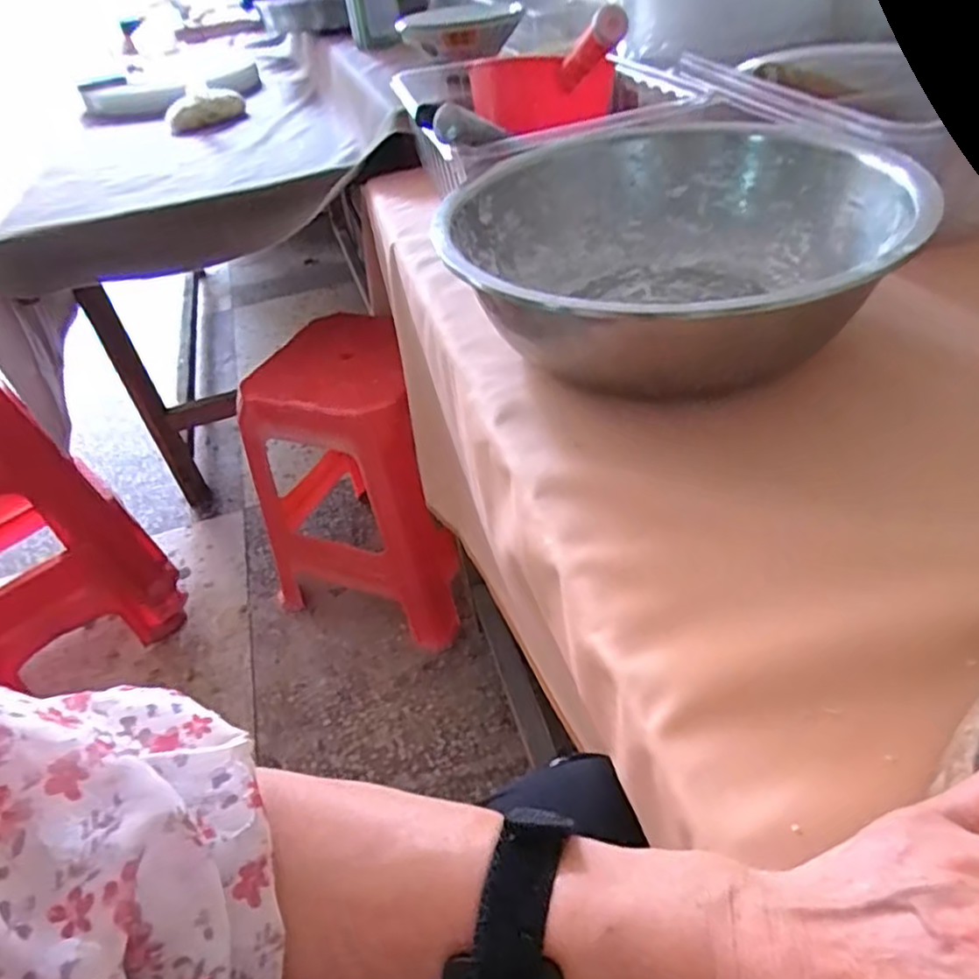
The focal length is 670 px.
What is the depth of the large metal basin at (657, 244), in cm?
52.7
